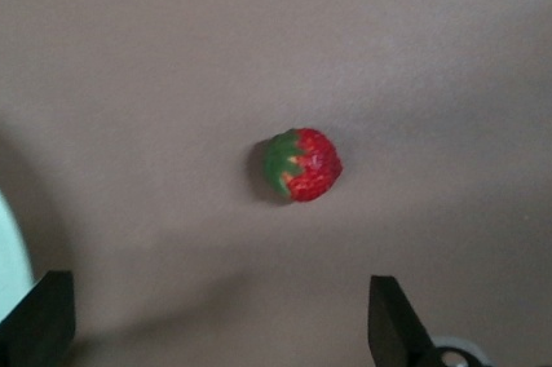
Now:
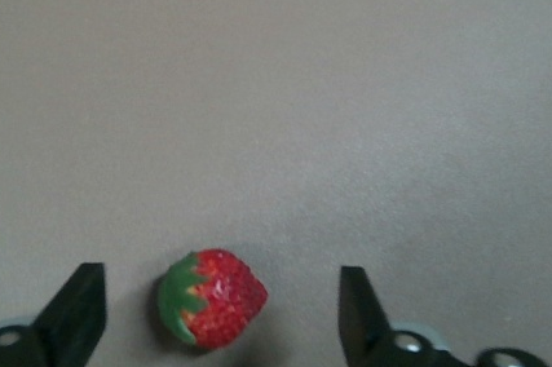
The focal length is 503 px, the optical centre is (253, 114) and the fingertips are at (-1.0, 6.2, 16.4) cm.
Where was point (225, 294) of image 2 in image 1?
[318, 166]
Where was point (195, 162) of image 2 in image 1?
[298, 52]
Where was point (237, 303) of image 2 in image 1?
[325, 173]
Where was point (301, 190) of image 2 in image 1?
[381, 89]
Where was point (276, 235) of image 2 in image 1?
[354, 123]
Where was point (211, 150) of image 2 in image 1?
[311, 44]
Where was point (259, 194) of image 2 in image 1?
[346, 87]
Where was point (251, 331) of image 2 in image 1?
[330, 193]
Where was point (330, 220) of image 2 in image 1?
[400, 117]
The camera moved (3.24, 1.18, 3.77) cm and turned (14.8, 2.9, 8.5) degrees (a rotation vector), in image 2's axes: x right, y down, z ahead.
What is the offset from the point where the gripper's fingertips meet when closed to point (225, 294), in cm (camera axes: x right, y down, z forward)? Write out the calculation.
Same point in image 1: (318, 166)
Lens distortion: small
With the camera's turn undone = (318, 166) rotated by (-14.8, -2.9, -8.5) degrees = (313, 294)
Disparity in x = 313 - 225 = 88 px
Pixels from centre = 313 - 253 = 60 px
Depth = (focal length * move right - pixels from centre * move ahead) / disparity = (503 * 3.24 - 60 * 3.77) / 88 = (1629.72 - 226.2) / 88 = 1403.52 / 88 = 15.9 cm
Right of the camera = (x - centre x) * depth / focal length = (225 - 253) * 15.9 / 503 = -0.9 cm
Down from the camera = (y - centre y) * depth / focal length = (294 - 114) * 15.9 / 503 = 5.7 cm
Offset = (right, down, depth) - fingertips = (-0.9, 5.7, 15.9) - (-1.0, 6.2, 16.4) = (0.1, -0.5, -0.5) cm
Would the fingertips close on that exact spot? yes
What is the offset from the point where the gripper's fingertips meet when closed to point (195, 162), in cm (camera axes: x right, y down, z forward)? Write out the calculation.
Same point in image 1: (298, 52)
Lens distortion: small
With the camera's turn undone = (298, 52) rotated by (-14.8, -2.9, -8.5) degrees = (272, 178)
Disparity in x = 272 - 195 = 77 px
Pixels from centre = 272 - 253 = 19 px
Depth = (focal length * move right - pixels from centre * move ahead) / disparity = (503 * 3.24 - 19 * 3.77) / 77 = (1629.72 - 71.63) / 77 = 1558.09 / 77 = 20.2 cm
Right of the camera = (x - centre x) * depth / focal length = (195 - 253) * 20.2 / 503 = -2.3 cm
Down from the camera = (y - centre y) * depth / focal length = (162 - 114) * 20.2 / 503 = 1.9 cm
Offset = (right, down, depth) - fingertips = (-2.3, 1.9, 20.2) - (-1.0, 6.2, 16.4) = (-1.3, -4.3, 3.8) cm
Would the fingertips close on that exact spot? no
